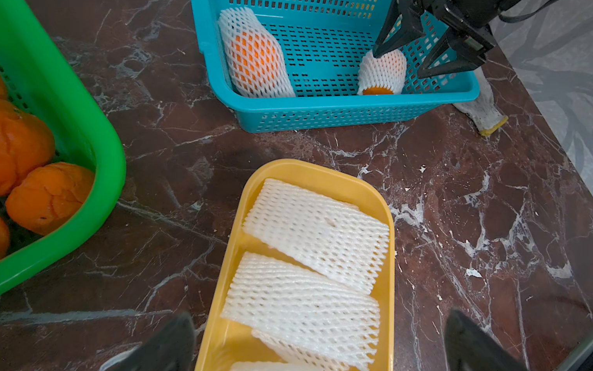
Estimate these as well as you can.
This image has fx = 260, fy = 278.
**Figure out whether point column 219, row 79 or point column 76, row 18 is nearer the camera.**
Point column 219, row 79.

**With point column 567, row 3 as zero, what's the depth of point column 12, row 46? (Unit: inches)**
-10.0 inches.

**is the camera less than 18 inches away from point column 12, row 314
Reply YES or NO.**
YES.

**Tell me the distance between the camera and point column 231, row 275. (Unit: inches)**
9.3 inches.

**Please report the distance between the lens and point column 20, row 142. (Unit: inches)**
8.7 inches.

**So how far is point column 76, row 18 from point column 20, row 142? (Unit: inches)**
8.1 inches.

